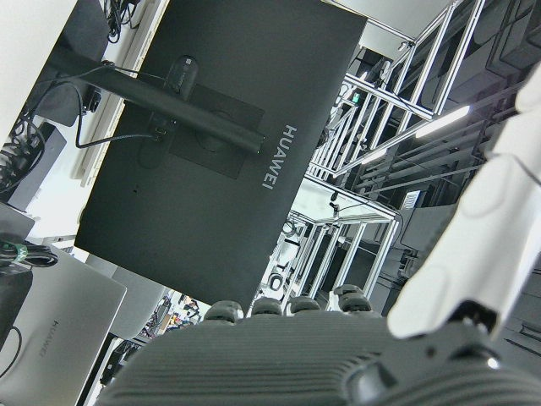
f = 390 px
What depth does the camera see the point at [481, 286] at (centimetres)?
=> Maybe 7.7 cm.
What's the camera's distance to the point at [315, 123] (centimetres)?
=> Its depth is about 63.2 cm.
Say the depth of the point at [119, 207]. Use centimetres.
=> Somewhere near 64.5 cm.
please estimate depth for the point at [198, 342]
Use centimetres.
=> Around 9.2 cm.
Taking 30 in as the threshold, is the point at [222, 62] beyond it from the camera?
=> Nope
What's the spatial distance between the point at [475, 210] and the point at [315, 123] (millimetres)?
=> It's about 563 mm.
